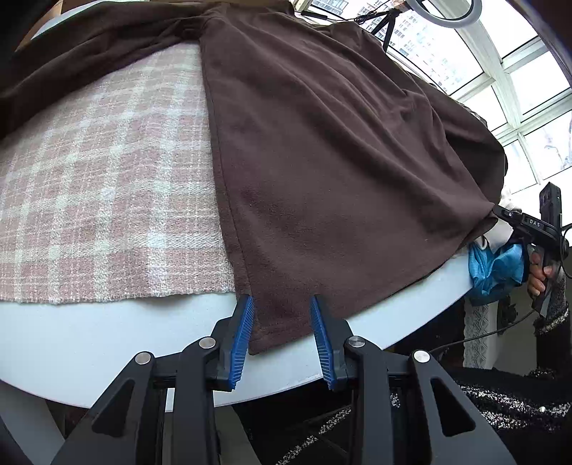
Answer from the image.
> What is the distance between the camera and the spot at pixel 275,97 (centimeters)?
around 17.6 centimetres
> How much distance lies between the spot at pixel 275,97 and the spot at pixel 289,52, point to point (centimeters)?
around 9.5 centimetres
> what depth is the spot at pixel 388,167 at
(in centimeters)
around 19.8 centimetres
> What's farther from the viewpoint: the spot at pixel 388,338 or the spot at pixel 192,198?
the spot at pixel 388,338
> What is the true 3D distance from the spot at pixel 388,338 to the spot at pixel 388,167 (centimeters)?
around 17.2 centimetres
